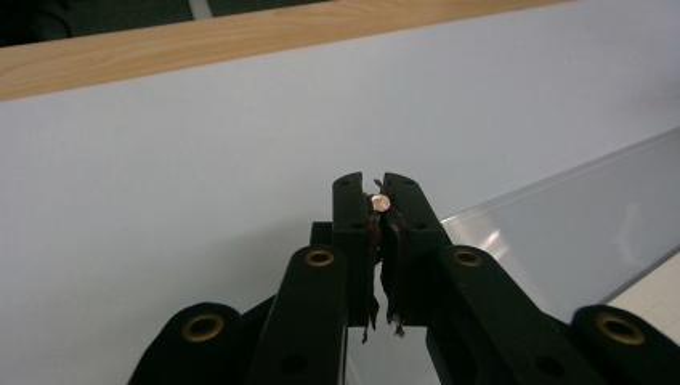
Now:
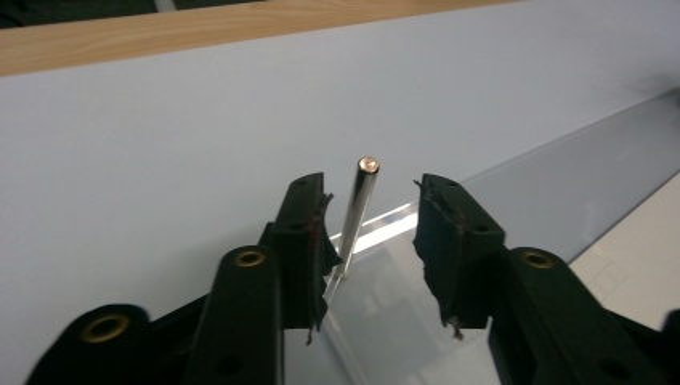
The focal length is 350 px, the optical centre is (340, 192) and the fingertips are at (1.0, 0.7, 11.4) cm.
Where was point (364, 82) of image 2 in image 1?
[389, 93]
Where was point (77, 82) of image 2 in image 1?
[97, 101]
